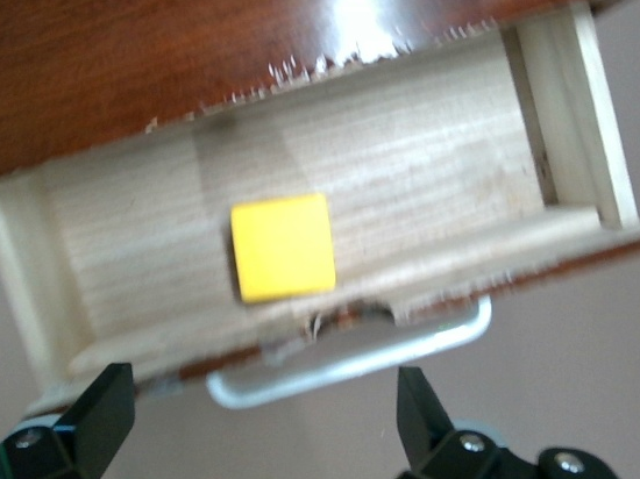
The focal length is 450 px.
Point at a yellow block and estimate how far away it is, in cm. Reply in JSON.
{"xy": [282, 240], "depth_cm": 22.8}
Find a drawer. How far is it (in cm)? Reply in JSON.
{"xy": [466, 159], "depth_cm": 27.5}
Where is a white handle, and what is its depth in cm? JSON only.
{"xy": [230, 392], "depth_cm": 24.3}
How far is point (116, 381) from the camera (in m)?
0.14
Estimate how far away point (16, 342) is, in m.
0.39
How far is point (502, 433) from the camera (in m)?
0.41
